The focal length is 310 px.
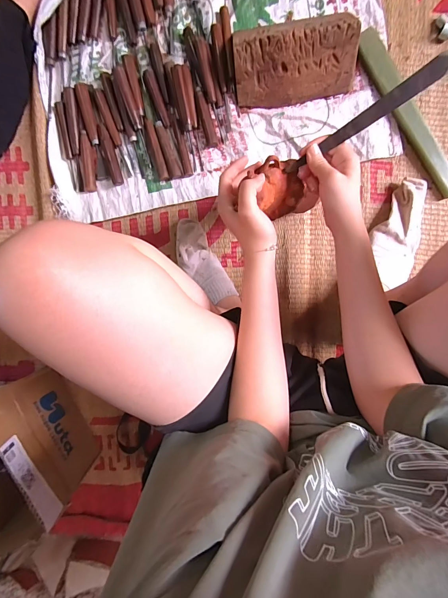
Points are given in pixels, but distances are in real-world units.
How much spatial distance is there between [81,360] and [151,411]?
3.91 inches

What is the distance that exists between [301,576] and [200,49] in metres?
0.716

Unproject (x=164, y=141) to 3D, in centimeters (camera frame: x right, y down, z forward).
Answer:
(-11.4, -30.2, 59.9)

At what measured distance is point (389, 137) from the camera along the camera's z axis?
56.1 cm

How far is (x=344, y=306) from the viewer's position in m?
0.400

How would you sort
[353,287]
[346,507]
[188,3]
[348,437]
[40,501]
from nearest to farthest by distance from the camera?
[346,507] < [348,437] < [353,287] < [40,501] < [188,3]

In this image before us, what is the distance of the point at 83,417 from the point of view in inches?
27.64

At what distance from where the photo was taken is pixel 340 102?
0.560 metres

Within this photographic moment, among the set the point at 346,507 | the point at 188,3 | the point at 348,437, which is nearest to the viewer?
the point at 346,507

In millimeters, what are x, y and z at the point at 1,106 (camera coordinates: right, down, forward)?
(-419, -363, 593)

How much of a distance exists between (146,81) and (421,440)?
2.290 feet

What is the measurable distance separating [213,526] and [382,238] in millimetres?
542

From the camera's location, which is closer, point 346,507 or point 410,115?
point 346,507

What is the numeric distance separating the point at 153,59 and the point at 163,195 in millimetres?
244

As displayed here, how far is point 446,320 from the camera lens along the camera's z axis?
35.5cm

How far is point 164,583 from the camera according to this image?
6.99 inches

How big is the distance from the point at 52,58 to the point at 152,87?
8.07 inches

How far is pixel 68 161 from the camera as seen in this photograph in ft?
2.077

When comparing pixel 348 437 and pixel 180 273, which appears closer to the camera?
pixel 348 437

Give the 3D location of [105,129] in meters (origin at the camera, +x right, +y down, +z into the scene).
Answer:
(-0.231, -0.329, 0.608)

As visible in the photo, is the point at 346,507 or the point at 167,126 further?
the point at 167,126

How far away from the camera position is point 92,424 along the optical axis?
2.333ft

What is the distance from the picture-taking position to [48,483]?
1.799 feet
